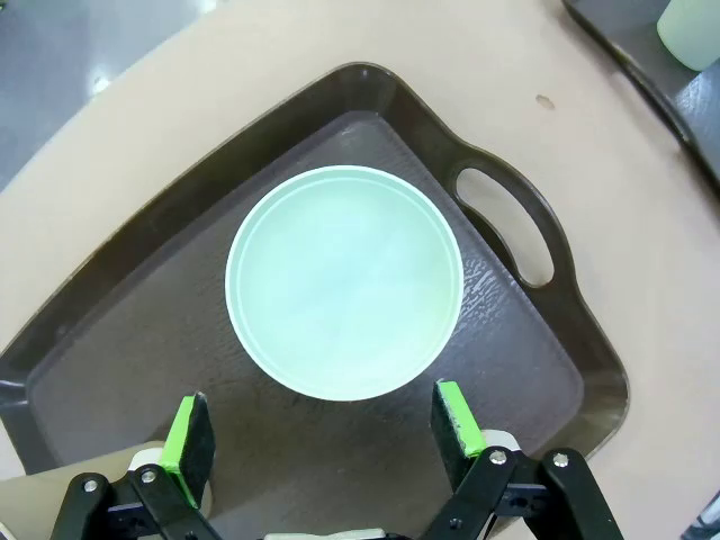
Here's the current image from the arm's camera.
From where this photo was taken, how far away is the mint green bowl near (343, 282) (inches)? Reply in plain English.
Roughly 7.8 inches from the viewpoint.
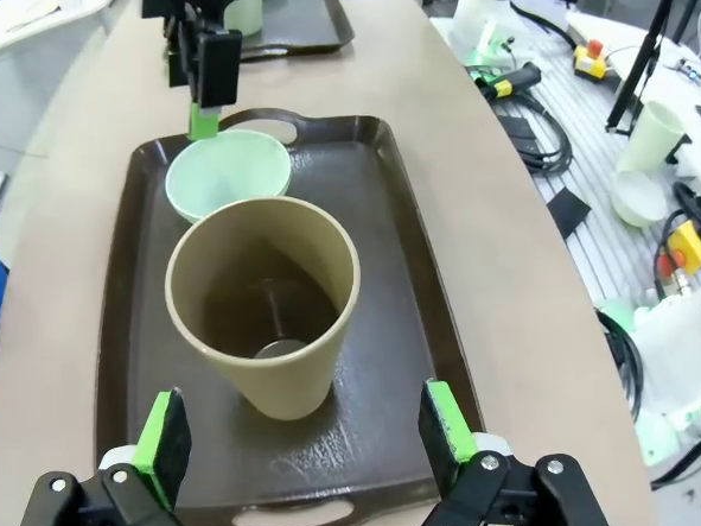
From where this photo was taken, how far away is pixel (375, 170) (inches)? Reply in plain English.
Roughly 17.9 inches from the viewpoint.
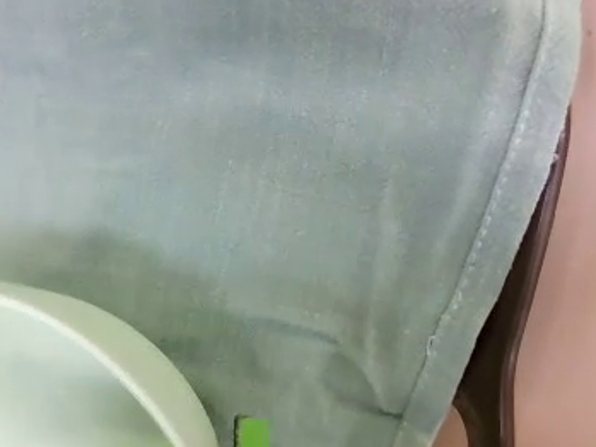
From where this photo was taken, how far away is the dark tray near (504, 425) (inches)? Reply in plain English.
Roughly 5.4 inches from the viewpoint.
